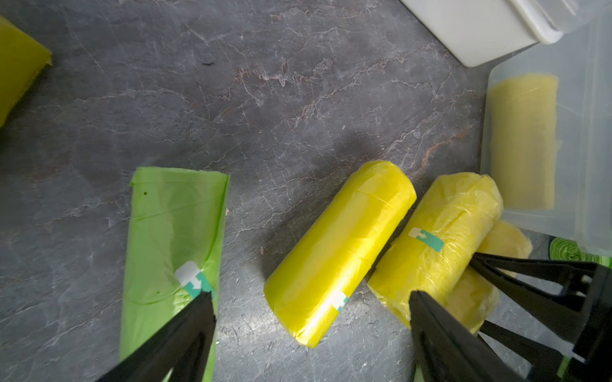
**Someone behind the camera has a finger on the green roll at (177, 222). Should I tell them to slide it left or right to reach the yellow roll at (309, 288)?**
right

**Would turning the camera left reduce the error in centring the green roll at (177, 222)?**
yes

